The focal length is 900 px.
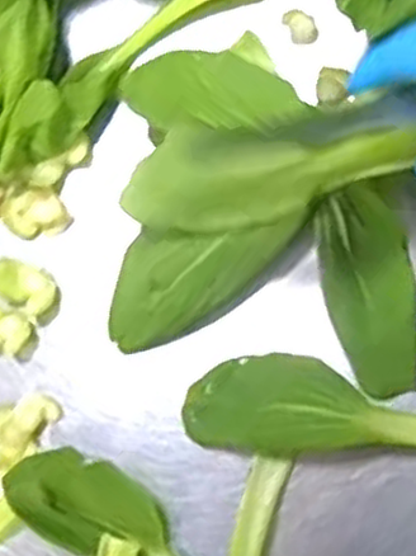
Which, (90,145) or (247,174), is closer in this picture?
(247,174)

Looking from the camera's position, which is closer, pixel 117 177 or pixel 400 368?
pixel 400 368

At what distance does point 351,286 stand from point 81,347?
0.468 ft

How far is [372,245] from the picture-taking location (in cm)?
44.1

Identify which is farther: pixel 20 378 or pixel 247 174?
pixel 20 378

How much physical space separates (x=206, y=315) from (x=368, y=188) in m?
0.103

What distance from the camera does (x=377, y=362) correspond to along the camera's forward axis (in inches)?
16.95

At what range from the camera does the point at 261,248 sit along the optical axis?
0.437 metres

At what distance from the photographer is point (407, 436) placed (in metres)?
0.418

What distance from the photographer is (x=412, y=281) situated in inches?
17.27

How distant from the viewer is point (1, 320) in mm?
471

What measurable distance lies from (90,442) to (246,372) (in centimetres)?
8.4

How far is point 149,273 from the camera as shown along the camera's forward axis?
0.449 metres

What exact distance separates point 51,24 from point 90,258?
12.5cm

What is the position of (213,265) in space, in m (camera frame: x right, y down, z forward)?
(0.003, -0.006, 0.439)

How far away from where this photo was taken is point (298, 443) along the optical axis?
42.1 cm

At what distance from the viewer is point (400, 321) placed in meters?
0.431

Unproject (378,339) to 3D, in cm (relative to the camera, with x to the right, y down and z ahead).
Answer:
(8.3, 3.0, 43.1)

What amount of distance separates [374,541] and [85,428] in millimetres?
151

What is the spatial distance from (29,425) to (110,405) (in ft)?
0.131

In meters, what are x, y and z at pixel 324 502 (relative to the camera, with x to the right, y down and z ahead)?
(0.056, 0.108, 0.437)
